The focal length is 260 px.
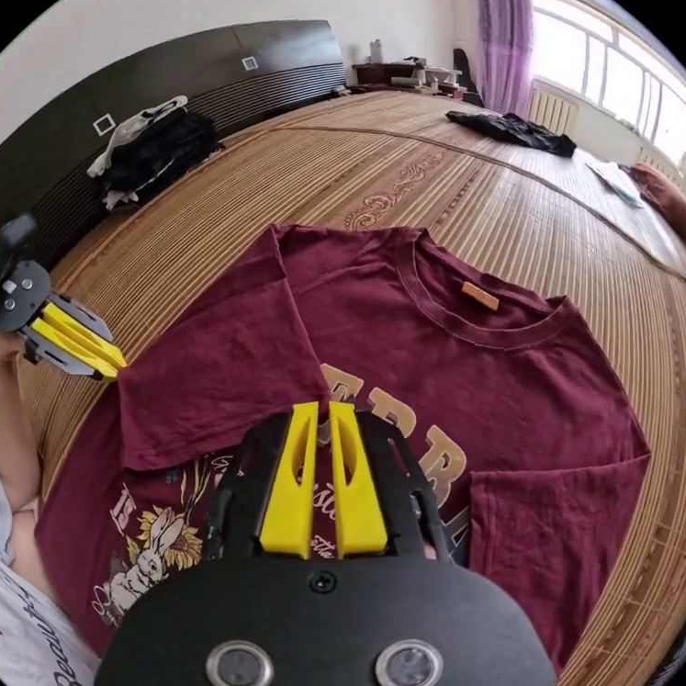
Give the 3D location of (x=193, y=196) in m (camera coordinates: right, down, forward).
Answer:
(-0.400, -0.420, 0.581)

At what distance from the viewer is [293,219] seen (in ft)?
1.438

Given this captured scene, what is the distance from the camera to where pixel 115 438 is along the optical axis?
24.6 centimetres

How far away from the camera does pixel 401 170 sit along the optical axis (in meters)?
0.501

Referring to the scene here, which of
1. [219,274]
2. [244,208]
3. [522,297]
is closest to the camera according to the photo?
[522,297]

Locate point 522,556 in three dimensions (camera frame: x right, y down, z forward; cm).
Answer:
(17.5, 19.1, 15.2)

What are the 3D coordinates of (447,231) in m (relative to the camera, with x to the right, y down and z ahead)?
(0.166, -0.179, 0.377)

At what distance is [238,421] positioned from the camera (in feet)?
0.818

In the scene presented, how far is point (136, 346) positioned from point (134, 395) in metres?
0.103

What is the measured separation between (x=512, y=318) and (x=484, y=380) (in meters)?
0.098

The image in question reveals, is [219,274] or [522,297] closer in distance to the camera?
[522,297]

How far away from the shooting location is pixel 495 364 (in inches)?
10.16

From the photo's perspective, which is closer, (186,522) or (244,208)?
(186,522)

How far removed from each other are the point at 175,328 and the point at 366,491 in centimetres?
36.7

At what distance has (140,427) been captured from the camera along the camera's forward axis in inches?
9.60

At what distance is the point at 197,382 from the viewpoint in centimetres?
28.0

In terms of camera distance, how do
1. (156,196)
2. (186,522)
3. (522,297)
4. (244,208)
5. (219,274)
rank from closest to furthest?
(186,522), (522,297), (219,274), (244,208), (156,196)

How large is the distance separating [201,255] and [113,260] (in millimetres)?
342

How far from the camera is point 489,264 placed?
0.336m

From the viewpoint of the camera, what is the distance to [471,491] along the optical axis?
19.1 centimetres

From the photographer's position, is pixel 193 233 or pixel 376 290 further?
pixel 193 233

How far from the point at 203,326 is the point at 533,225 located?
58.2 centimetres

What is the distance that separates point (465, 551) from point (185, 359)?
0.384m
